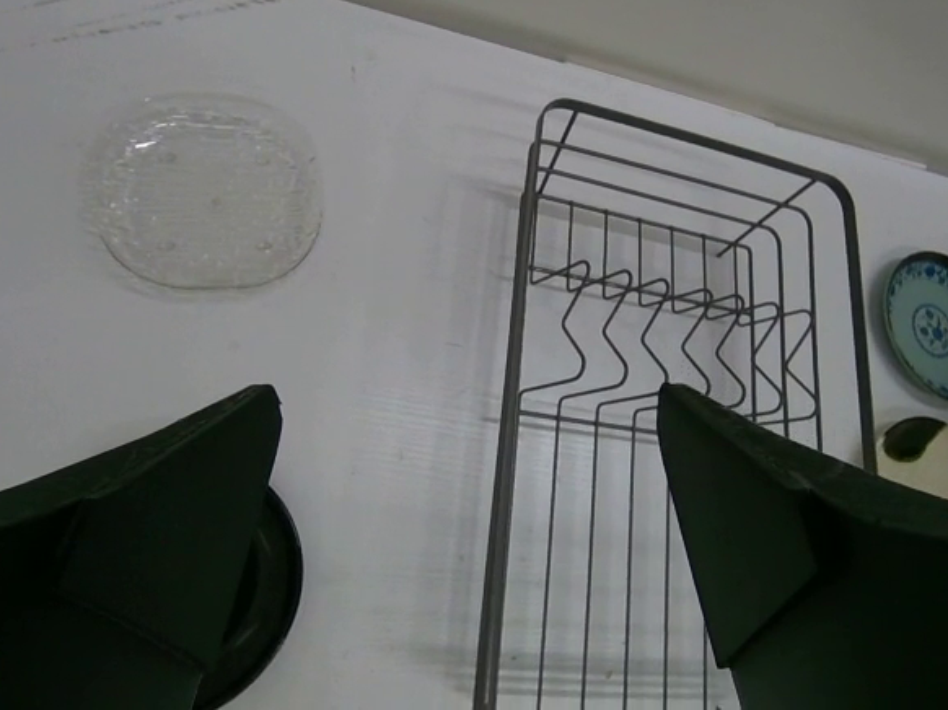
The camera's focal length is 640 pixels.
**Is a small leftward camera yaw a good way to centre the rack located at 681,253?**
no

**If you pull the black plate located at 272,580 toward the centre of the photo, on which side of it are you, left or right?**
right

